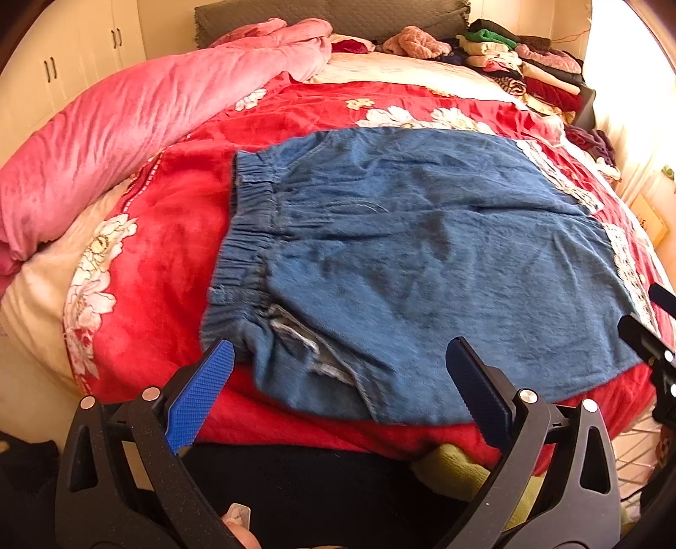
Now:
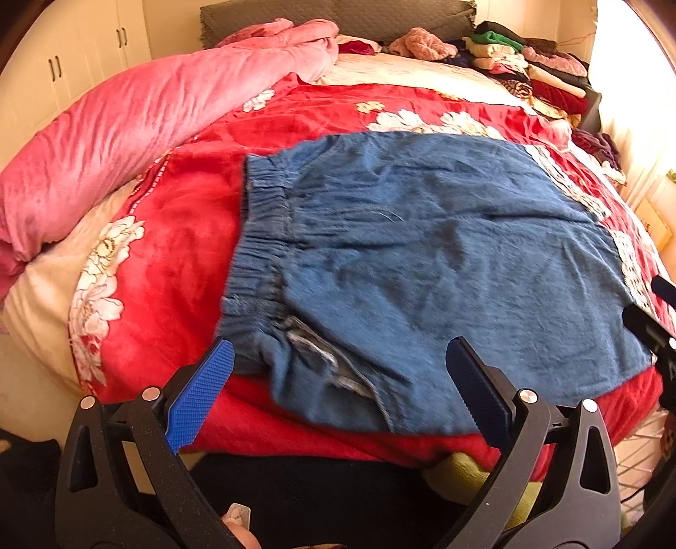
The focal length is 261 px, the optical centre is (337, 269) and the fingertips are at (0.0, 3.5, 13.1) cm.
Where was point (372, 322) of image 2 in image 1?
[355, 310]
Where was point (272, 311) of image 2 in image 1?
[256, 300]
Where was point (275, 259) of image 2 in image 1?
[261, 250]
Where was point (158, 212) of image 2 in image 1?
[151, 209]
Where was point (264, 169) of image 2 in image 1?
[253, 164]
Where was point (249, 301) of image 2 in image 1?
[235, 290]
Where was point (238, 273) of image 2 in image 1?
[224, 264]
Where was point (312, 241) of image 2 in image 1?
[297, 233]
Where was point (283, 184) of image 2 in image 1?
[271, 179]
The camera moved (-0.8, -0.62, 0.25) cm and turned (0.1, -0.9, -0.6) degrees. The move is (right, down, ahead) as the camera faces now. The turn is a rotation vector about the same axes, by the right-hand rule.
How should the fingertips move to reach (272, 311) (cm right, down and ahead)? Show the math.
Same point in image 1: (256, 300)
Lens distortion: too large to triangulate
Depth by eye ≈ 14.6 cm
Right of the camera ≈ -3.8 cm
Down from the camera ≈ 2.4 cm
From the fingertips = (right, down, depth) − fingertips = (-3.8, 2.4, 14.6) − (0.0, 3.5, 13.1) = (-3.8, -1.1, 1.5) cm
Between the fingers? no
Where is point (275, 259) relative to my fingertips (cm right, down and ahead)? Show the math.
Same point in image 1: (261, 250)
Lens distortion: too large to triangulate
Depth by eye ≈ 17.3 cm
Right of the camera = (x − centre x) × depth ÷ focal length = (275 − 337) × 17.3 ÷ 261 = -4.1 cm
Down from the camera = (y − centre y) × depth ÷ focal length = (259 − 269) × 17.3 ÷ 261 = -0.7 cm
From the fingertips = (right, down, depth) − fingertips = (-4.1, -0.7, 17.3) − (0.0, 3.5, 13.1) = (-4.1, -4.2, 4.2) cm
Between the fingers? no
